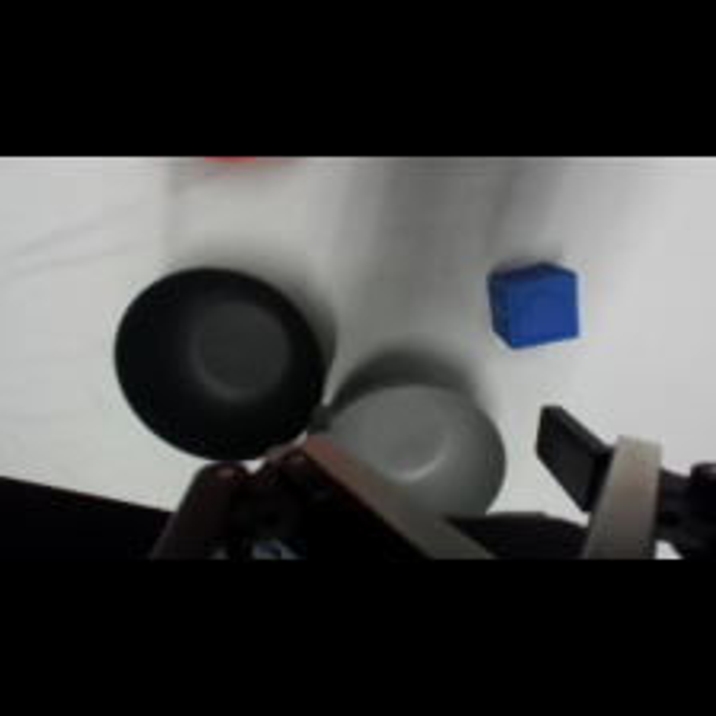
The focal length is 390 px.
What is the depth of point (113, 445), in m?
0.411
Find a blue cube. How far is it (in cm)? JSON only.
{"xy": [535, 305], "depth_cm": 30.4}
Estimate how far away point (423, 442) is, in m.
0.402
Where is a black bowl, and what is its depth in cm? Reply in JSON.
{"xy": [218, 362], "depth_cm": 37.3}
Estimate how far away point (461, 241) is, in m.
0.339
